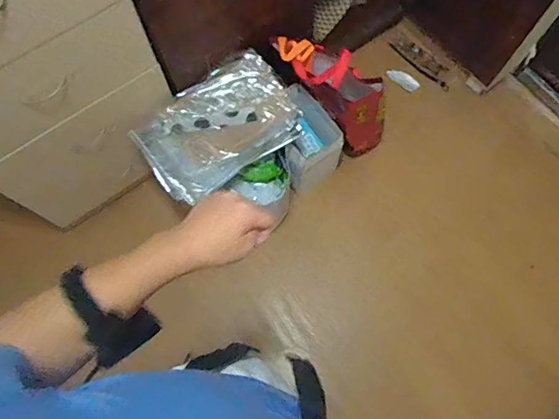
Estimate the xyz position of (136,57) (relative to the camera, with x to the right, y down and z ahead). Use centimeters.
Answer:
(-34.4, -36.7, 113.2)

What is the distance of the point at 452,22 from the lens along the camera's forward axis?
5.419 ft

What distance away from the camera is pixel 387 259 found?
1.709m

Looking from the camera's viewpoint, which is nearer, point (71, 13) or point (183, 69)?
point (71, 13)

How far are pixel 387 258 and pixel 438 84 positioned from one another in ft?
2.209

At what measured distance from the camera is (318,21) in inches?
63.48

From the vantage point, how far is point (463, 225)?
5.595 ft

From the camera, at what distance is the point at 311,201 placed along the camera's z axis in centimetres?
175.9

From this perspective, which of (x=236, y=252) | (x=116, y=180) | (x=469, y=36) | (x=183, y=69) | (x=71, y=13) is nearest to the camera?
(x=236, y=252)

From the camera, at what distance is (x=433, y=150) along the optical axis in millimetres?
1778

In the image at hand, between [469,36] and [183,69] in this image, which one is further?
[469,36]

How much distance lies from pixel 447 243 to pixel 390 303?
30.7cm

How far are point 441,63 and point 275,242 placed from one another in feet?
2.961

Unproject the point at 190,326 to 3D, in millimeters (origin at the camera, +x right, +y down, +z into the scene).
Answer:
(-321, 422, 1690)

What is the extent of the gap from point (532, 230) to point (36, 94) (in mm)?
1570

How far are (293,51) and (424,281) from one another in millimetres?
924

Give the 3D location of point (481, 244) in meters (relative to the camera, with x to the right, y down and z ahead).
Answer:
(0.718, 0.126, 1.672)

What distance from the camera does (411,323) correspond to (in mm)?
1634

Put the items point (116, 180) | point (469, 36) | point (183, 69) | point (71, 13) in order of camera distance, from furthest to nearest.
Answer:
point (469, 36) > point (116, 180) > point (183, 69) > point (71, 13)

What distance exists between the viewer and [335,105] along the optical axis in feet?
4.294

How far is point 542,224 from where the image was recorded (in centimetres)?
162.4

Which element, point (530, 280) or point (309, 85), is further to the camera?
point (530, 280)

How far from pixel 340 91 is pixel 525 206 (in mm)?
855
